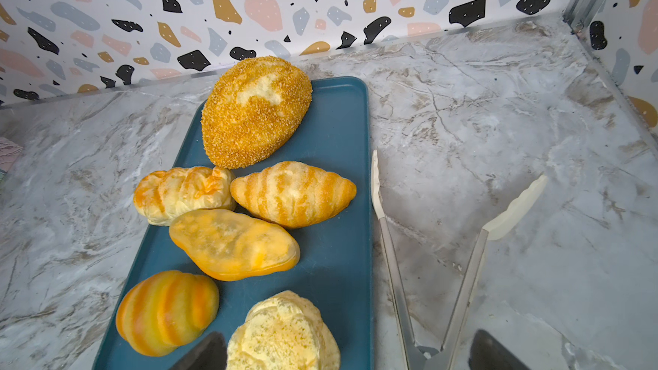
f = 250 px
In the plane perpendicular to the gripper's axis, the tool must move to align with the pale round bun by 48 millimeters to the left and 88 millimeters down.
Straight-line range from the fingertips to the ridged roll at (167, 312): 202 millimeters.
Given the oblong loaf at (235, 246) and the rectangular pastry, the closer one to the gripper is the oblong loaf.
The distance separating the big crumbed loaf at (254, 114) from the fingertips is 252 millimeters.
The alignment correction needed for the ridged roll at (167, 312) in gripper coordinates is 154 millimeters to the left and 91 millimeters down.
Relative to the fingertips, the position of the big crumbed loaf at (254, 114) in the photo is higher.
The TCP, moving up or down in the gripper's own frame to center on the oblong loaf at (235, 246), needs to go 56 millimeters down.
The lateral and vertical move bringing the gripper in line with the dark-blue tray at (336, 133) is 12 millimeters to the left and 10 millimeters up.
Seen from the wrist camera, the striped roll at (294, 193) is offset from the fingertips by 51 millimeters to the left.
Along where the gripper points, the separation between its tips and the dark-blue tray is 277 millimeters.
